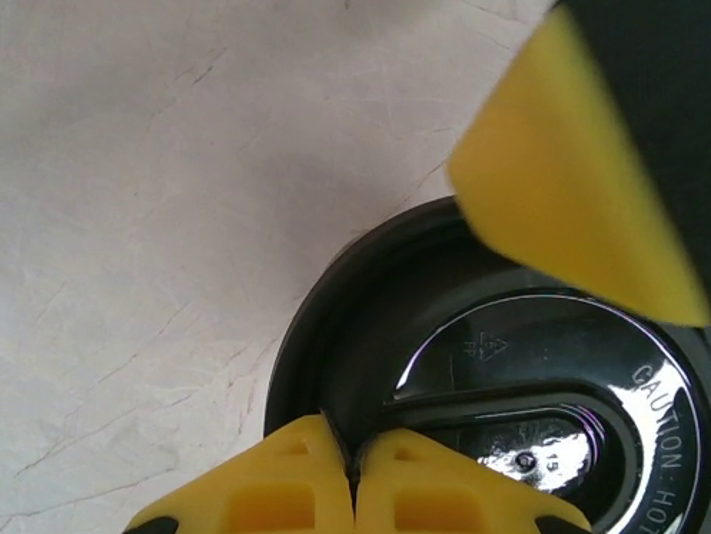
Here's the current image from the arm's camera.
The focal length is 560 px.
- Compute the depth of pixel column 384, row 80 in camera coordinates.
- 198 mm.
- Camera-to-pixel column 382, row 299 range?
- 87 mm.
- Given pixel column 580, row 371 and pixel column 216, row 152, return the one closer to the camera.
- Pixel column 580, row 371.
